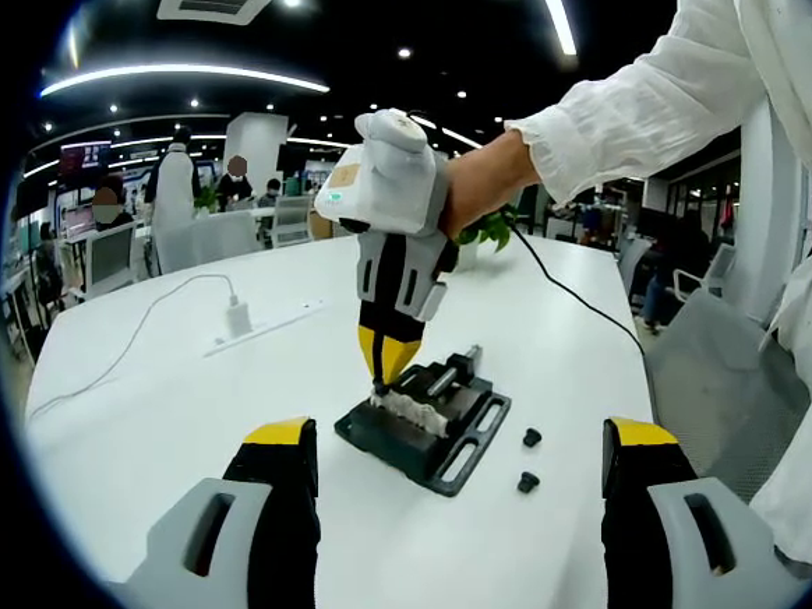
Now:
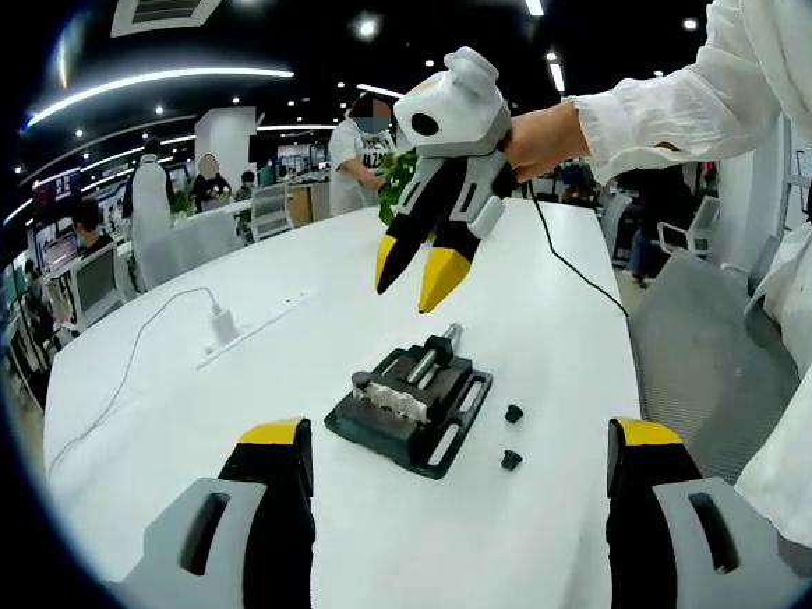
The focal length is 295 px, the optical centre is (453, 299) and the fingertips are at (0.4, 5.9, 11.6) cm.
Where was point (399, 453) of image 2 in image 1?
[413, 466]
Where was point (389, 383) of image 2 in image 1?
[410, 393]
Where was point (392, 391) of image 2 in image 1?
[412, 402]
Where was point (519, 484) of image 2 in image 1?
[534, 505]
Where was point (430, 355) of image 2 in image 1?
[451, 373]
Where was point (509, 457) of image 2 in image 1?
[526, 479]
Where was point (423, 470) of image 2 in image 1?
[436, 485]
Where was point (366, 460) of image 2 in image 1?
[377, 470]
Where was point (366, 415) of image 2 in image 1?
[382, 424]
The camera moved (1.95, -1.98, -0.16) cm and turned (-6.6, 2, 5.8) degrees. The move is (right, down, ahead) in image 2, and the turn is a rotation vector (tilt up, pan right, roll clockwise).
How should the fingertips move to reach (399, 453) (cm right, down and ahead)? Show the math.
Same point in image 1: (413, 466)
Lens distortion: large, but it has little effect on this depth
Without the rotation = (413, 466) rotated by (6.6, -2, -5.8) degrees = (420, 428)
Disparity in y = 428 - 453 = -25 px
Pixels from centre = 428 - 299 = 129 px
Depth = (focal length × move down - pixels from centre × move ahead) / disparity = (295 × (-1.98) - 129 × (-0.16)) / (-25) = (-584.1 - (-20.64)) / (-25) = -563.46 / (-25) = 22.5 cm
Right of the camera ≈ -4.6 cm
Down from the camera ≈ 13.1 cm
From the fingertips = (right, down, depth) - fingertips = (-4.6, 13.1, 22.5) - (0.4, 5.9, 11.6) = (-5.0, 7.2, 10.9) cm
Would closing now pinch that exact spot? no
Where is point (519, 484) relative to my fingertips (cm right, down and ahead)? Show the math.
Same point in image 1: (534, 505)
Lens distortion: too large to triangulate
Estimated depth ≈ 22.1 cm
Right of the camera ≈ 5.9 cm
Down from the camera ≈ 16.4 cm
From the fingertips = (right, down, depth) - fingertips = (5.9, 16.4, 22.1) - (0.4, 5.9, 11.6) = (5.5, 10.5, 10.5) cm
Would closing now pinch that exact spot? no
